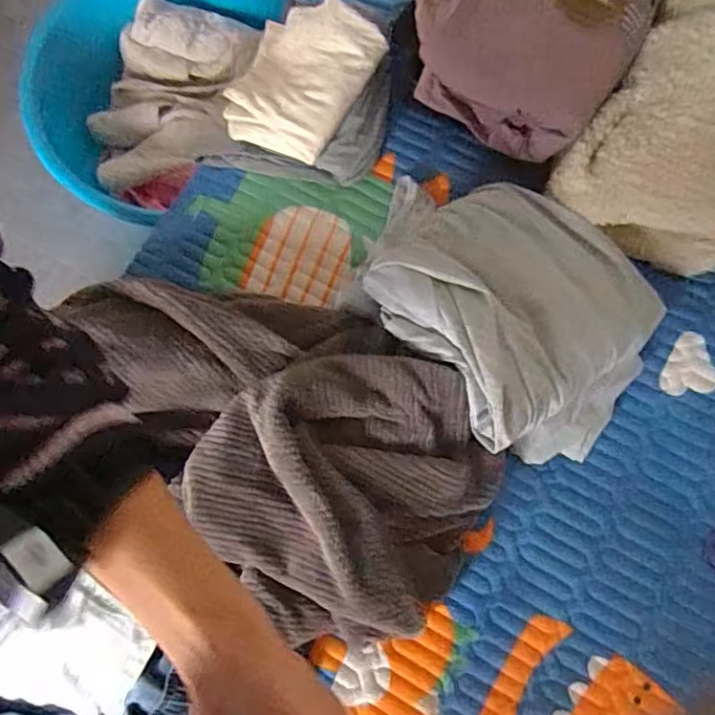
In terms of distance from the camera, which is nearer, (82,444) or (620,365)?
(82,444)

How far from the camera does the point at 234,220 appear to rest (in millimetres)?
683

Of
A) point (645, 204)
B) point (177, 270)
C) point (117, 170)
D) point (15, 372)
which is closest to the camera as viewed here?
point (15, 372)

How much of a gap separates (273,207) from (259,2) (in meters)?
0.73

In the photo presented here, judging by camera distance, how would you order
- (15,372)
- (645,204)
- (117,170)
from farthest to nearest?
(117,170) > (645,204) > (15,372)

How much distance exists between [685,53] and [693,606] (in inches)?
19.37

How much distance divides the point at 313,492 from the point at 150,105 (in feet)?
3.27

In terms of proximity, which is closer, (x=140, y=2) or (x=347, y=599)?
(x=347, y=599)

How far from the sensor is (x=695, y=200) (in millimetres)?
535

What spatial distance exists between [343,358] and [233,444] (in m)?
0.12

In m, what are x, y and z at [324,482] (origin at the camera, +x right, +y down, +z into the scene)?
(-0.027, 0.100, 0.499)

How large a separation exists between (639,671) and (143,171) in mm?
1107

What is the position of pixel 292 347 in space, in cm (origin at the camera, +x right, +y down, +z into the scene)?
(-6.0, -0.9, 58.0)

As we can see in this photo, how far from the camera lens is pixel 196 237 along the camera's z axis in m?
0.68

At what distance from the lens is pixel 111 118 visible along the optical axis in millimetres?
1195

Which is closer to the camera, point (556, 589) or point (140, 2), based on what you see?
point (556, 589)

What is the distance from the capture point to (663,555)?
1.865 ft

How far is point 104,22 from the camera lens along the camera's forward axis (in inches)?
48.05

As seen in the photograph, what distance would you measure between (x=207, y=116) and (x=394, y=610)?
100.6cm

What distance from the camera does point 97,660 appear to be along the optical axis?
508 mm

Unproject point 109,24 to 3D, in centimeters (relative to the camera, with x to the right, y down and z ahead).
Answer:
(-48.9, -65.6, 122.1)

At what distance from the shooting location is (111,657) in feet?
1.66

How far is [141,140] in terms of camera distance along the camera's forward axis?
119.5 cm
